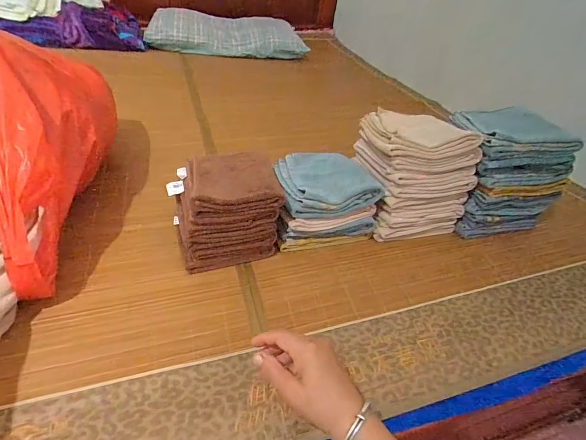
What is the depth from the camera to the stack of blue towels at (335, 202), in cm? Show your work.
Opposite edges: (282, 190), (384, 190)
Actual span parallel to the image plane ≈ 19.0 cm
Apparent span = 384 - 282 = 102 px
Focal length ≈ 350 px
Distance = focal length · actual span / apparent span = 350 · 19.0 / 102 = 65.2 cm
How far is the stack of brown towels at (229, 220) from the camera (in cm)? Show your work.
Opposite edges: (231, 153), (231, 266)
Actual span parallel to the image plane ≈ 18.8 cm
Apparent span = 266 - 153 = 113 px
Distance = focal length · actual span / apparent span = 350 · 18.8 / 113 = 58.2 cm
